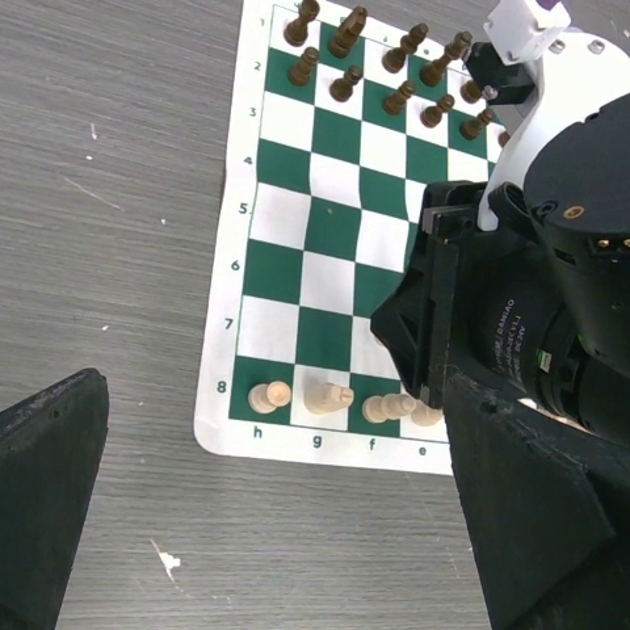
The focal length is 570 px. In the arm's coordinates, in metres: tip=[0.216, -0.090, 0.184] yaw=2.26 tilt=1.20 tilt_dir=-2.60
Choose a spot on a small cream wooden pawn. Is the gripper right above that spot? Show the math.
Small cream wooden pawn: pixel (327, 397)
Where the gripper would land: (159, 440)
Error right in the image ≈ 0.084 m
Error up in the image ≈ 0.023 m
Image right, in the arm's axes = (cos(yaw), sin(yaw)) = (cos(2.26), sin(2.26)) = (-0.636, 0.772)
Image up, in the arm's axes = (-sin(yaw), cos(yaw)) = (-0.772, -0.636)
Move = error right × image right + error up × image up = 0.084 × (-0.636, 0.772) + 0.023 × (-0.772, -0.636) = (-0.071, 0.050) m
Goal = tip + move = (0.216, -0.090) + (-0.071, 0.050) = (0.145, -0.040) m
Length of the move = √((-0.071)² + 0.050²) = 0.087 m
Lined up (within 0.02 m)? 0.087 ≥ 0.02, so no
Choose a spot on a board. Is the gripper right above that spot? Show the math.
Board: pixel (335, 163)
Where the gripper would land: (159, 440)
Error right in the image ≈ 0.105 m
Error up in the image ≈ 0.188 m
Image right, in the arm's axes = (cos(yaw), sin(yaw)) = (cos(2.26), sin(2.26)) = (-0.636, 0.772)
Image up, in the arm's axes = (-sin(yaw), cos(yaw)) = (-0.772, -0.636)
Move = error right × image right + error up × image up = 0.105 × (-0.636, 0.772) + 0.188 × (-0.772, -0.636) = (-0.212, -0.039) m
Goal = tip + move = (0.216, -0.090) + (-0.212, -0.039) = (0.004, -0.129) m
Length of the move = √((-0.212)² + (-0.039)²) = 0.216 m
Lined up (within 0.02 m)? 0.216 ≥ 0.02, so no
